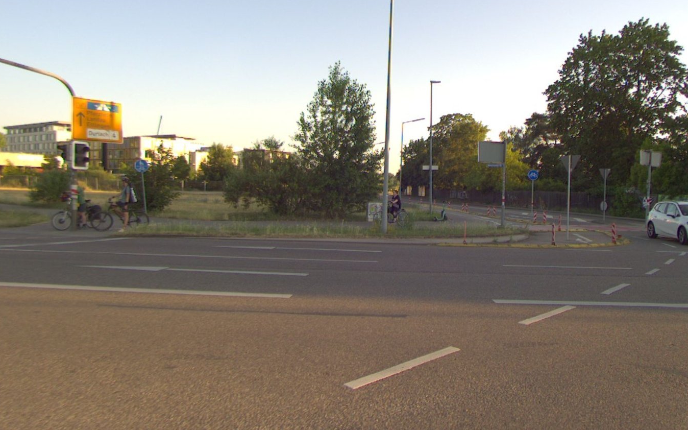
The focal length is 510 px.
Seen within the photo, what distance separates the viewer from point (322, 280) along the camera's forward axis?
891cm

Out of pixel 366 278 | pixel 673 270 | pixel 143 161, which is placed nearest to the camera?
pixel 366 278

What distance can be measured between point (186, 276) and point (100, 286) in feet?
4.68

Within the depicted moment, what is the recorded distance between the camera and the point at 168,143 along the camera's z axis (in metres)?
27.5

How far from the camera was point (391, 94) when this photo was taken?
1852 cm

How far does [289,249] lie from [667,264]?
9346 millimetres

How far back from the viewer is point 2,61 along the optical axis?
1716 cm

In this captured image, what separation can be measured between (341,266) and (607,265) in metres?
6.05

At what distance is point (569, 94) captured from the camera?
53.9 meters

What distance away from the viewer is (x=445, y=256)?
489 inches

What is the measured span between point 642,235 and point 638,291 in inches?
586

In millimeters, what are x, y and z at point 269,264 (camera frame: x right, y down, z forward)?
(-1540, 997, 10797)

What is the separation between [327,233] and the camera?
1754 centimetres

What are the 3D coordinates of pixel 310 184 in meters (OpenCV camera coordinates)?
(-1.67, -1.48, 25.84)

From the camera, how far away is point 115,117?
65.0 feet

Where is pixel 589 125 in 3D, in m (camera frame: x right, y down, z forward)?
(25.57, -8.92, 50.54)

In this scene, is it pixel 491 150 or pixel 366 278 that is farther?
pixel 491 150

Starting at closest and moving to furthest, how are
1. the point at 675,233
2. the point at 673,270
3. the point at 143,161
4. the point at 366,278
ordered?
the point at 366,278
the point at 673,270
the point at 675,233
the point at 143,161

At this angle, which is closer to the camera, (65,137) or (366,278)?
(366,278)

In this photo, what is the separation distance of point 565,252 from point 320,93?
16.3 meters

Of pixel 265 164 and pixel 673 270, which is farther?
pixel 265 164

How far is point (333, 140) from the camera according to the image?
24973mm

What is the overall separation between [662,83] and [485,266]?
58.8m
